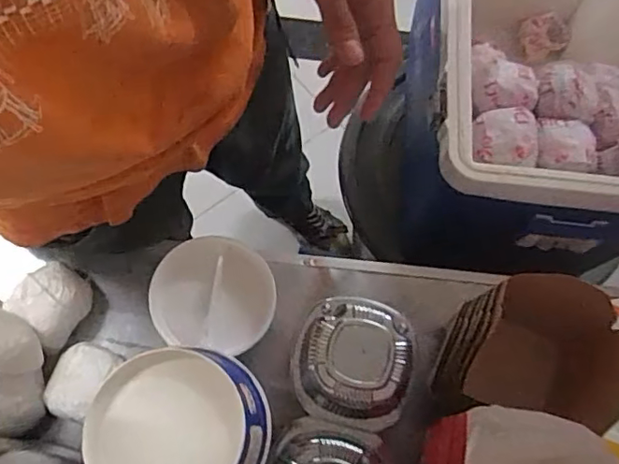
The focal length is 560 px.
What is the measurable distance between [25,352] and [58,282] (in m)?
0.077

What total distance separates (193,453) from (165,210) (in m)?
0.374

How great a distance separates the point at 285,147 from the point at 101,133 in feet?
1.800

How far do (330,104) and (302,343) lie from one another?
0.256 metres

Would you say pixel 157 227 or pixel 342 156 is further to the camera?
pixel 342 156

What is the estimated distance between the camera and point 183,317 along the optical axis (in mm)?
585

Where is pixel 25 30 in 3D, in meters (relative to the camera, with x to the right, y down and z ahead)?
(-0.137, -0.098, 0.274)

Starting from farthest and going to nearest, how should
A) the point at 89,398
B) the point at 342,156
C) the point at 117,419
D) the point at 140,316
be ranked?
the point at 342,156, the point at 140,316, the point at 89,398, the point at 117,419

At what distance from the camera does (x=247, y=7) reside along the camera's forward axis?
1.654ft

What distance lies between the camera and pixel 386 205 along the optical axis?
2.921 ft

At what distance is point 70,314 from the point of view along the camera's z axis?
0.603m

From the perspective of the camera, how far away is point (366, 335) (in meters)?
0.564

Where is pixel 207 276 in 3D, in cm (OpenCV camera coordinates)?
(-10.8, 4.7, 59.5)

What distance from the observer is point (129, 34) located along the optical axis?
13.08 inches

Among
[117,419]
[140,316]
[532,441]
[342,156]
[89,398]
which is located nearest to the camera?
[117,419]

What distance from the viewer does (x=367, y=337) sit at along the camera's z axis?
56.3 cm

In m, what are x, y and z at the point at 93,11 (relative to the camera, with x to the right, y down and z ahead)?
(-0.113, -0.116, 0.297)

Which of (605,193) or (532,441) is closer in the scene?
(532,441)

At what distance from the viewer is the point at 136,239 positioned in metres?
0.676

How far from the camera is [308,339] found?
0.578 m

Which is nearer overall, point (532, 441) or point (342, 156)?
point (532, 441)

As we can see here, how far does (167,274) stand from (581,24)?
794 mm

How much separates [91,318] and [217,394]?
29.9 centimetres
